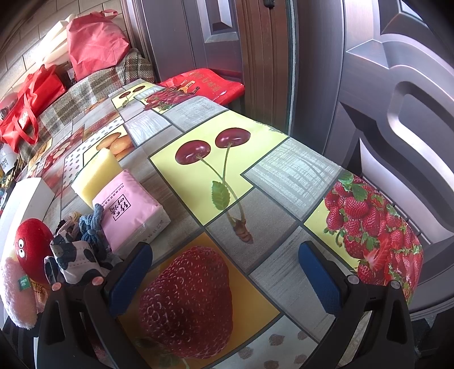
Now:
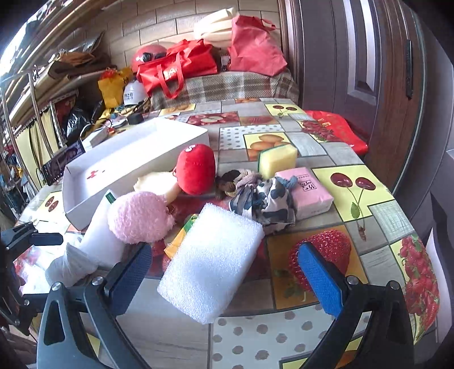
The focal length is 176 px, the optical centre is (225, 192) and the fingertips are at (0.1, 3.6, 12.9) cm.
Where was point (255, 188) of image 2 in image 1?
[49, 262]
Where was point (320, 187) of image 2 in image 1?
[136, 200]
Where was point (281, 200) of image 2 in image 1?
[77, 263]
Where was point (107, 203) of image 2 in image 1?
out of view
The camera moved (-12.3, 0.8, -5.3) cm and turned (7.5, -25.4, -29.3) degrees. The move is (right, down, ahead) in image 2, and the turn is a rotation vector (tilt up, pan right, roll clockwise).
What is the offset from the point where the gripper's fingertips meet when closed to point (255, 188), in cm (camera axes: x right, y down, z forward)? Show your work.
Same point in image 1: (49, 262)
Lens distortion: too large to triangulate
Depth ≈ 17.3 cm
Right of the camera = (x − centre x) × depth ÷ focal length = (255 − 225) × 17.3 ÷ 176 = 2.9 cm
Down from the camera = (y − centre y) × depth ÷ focal length = (188 − 192) × 17.3 ÷ 176 = -0.4 cm
Offset = (right, down, depth) − fingertips = (2.9, -0.4, 17.3) − (0.1, 3.6, 12.9) = (2.8, -4.0, 4.4) cm
Would the fingertips close on that exact spot? no
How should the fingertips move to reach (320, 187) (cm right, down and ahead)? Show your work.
Same point in image 1: (136, 200)
Lens distortion: too large to triangulate
Depth ≈ 18.8 cm
Right of the camera ≈ 11.4 cm
Down from the camera ≈ -0.6 cm
Offset = (right, down, depth) − fingertips = (11.4, -0.6, 18.8) − (0.1, 3.6, 12.9) = (11.3, -4.2, 5.9) cm
Would the fingertips close on that exact spot? no
